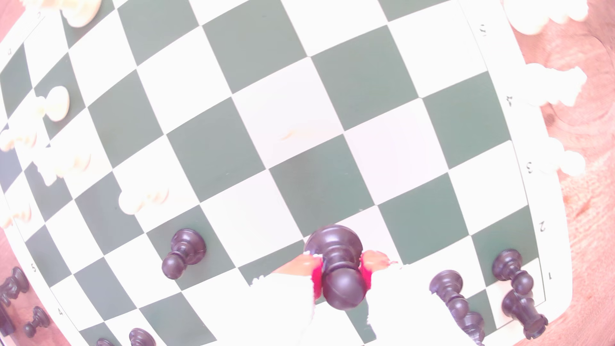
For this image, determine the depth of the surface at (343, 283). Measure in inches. About 4.2 inches.
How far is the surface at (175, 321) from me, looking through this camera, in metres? About 0.202 metres.
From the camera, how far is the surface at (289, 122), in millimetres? About 172 millimetres.
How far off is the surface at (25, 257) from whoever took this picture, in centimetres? About 19.4 centimetres.
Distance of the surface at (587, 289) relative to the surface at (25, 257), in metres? About 0.398 metres.
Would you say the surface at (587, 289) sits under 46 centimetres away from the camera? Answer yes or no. Yes.
